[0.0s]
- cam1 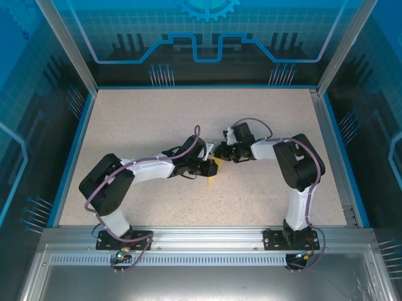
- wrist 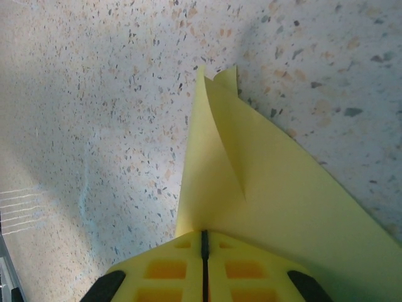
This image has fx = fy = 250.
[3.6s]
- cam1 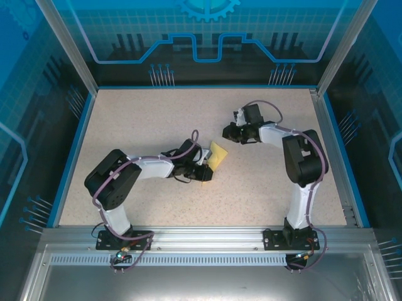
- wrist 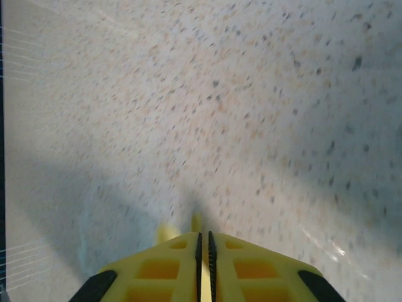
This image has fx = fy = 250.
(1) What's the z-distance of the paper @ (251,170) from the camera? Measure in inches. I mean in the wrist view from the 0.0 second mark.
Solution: 3.0 in
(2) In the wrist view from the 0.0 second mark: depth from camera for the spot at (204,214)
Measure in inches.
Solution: 3.5 in
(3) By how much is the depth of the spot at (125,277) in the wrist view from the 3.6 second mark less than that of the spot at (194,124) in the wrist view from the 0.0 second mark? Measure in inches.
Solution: 1.1 in
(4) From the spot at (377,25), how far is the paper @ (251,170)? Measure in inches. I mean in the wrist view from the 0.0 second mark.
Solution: 1.8 in
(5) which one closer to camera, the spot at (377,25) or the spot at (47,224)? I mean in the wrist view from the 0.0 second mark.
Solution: The spot at (377,25)
